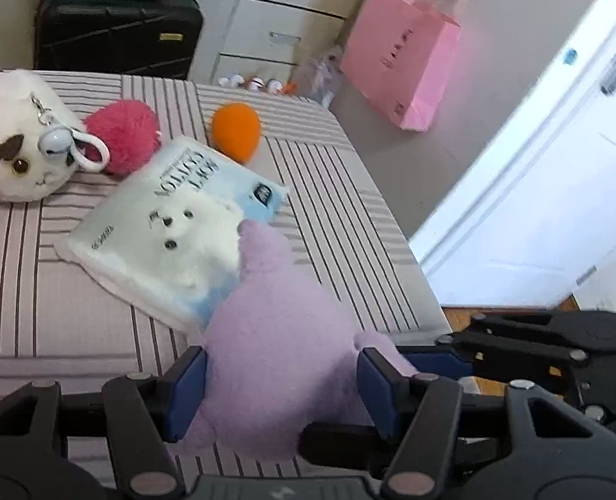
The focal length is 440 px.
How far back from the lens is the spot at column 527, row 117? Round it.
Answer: 72 cm.
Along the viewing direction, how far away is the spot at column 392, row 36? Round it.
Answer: 88 cm.
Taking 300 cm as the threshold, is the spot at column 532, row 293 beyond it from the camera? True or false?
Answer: False.
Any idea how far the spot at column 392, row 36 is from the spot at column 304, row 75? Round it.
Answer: 37 cm.
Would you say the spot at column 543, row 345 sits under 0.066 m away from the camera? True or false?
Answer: False.
